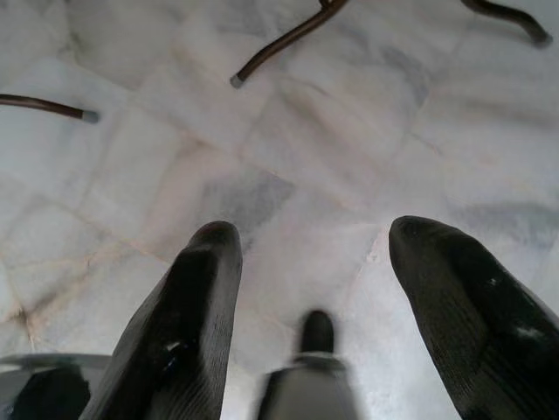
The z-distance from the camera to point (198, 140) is 0.74 meters.
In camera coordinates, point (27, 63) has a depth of 0.83 meters.
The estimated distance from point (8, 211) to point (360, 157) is 0.75 meters.
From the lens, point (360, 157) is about 0.69 meters away.
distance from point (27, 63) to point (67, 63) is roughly 0.10 meters
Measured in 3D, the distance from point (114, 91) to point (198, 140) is 0.25 meters.
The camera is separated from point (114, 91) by 0.80 meters.
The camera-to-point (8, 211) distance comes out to 0.75 meters.
